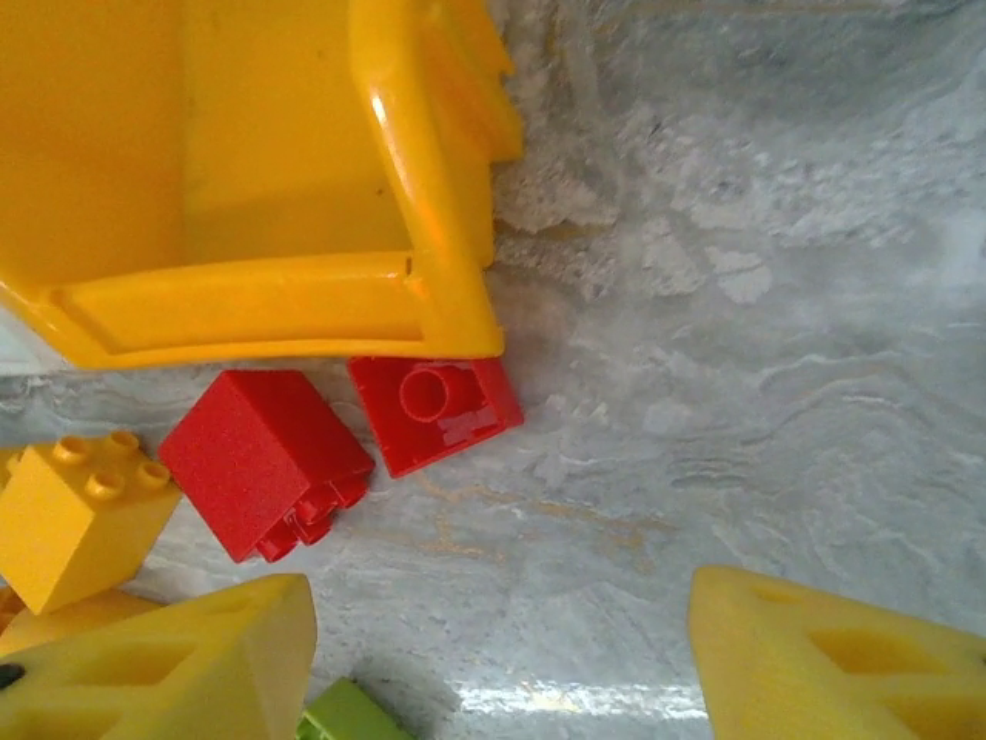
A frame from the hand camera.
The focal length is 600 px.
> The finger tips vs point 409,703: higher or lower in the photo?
Higher
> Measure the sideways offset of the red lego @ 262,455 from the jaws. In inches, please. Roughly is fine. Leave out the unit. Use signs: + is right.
-2
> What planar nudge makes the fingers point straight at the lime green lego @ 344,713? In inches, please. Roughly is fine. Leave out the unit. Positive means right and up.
[-2, -3]
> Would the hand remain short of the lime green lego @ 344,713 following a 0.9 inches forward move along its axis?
Yes
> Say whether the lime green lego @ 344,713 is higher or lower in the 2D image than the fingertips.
Lower
